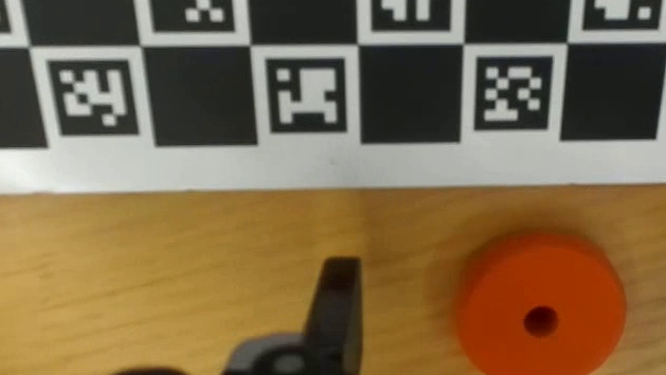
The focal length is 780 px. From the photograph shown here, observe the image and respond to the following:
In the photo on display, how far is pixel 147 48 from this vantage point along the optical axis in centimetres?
14.9

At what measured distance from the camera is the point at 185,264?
173mm

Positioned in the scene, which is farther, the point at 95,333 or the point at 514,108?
the point at 95,333

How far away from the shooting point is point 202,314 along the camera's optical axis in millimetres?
177

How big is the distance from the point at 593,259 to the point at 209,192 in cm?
8.2

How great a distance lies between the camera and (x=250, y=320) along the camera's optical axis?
0.582ft

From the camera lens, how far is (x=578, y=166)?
0.154 meters

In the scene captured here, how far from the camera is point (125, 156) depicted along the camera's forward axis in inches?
6.20

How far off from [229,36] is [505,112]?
5.5 centimetres

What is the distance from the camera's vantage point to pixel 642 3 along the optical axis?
0.140 m

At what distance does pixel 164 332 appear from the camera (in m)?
0.179

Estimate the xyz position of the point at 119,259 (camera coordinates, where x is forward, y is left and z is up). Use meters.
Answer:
(0.173, 0.045, -0.015)

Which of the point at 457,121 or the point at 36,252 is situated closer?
the point at 457,121

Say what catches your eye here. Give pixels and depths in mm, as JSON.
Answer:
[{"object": "orange disc", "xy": [542, 313], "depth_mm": 168}]

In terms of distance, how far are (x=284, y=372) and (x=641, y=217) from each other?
92 millimetres

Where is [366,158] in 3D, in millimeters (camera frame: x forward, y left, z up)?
(156, -7, 6)

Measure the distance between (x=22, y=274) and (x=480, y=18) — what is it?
0.111m
